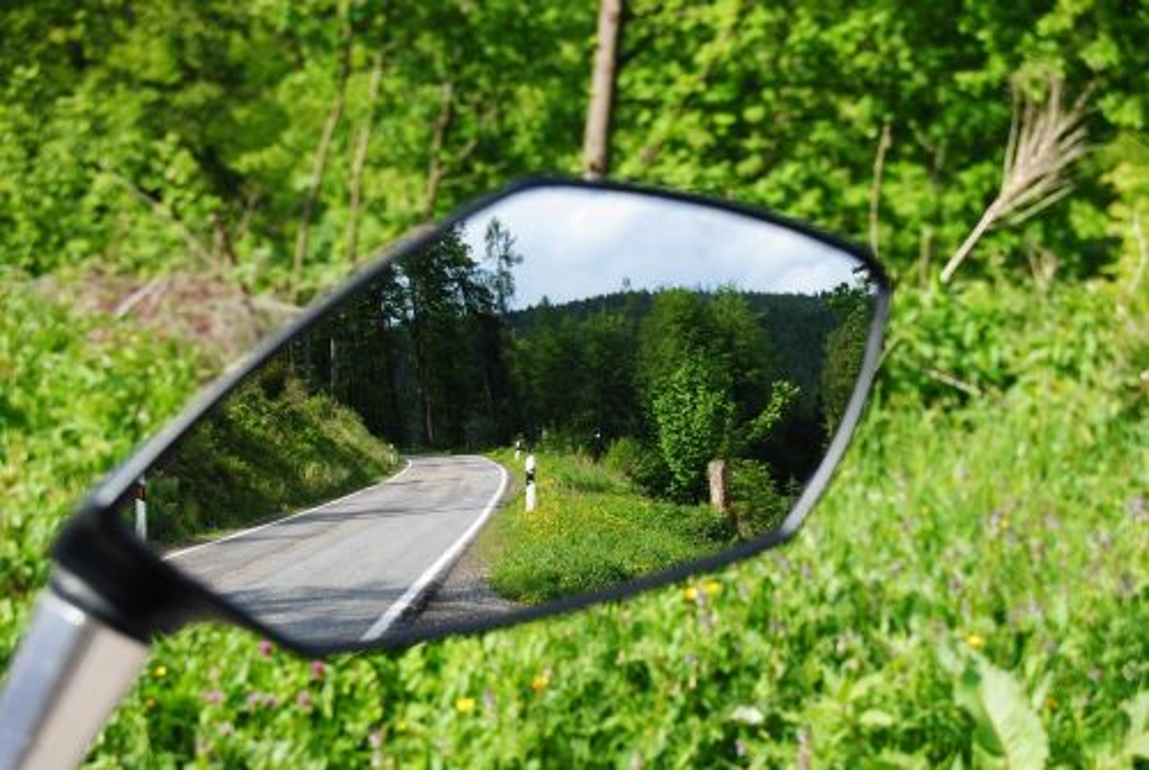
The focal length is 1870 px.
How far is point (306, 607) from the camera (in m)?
0.329
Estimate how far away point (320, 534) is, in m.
0.336
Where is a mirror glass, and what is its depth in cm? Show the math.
Location: (522, 414)
Endpoints: (157, 545), (874, 290)
Span in the image = sqrt((874 - 157)^2 + (545 - 290)^2) = 761 px
Real span ≈ 15.5 cm
Distance from the camera = focal length * real span / span in the image = 1870 * 15.5 / 761 = 38.1 cm
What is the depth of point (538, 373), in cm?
39.8
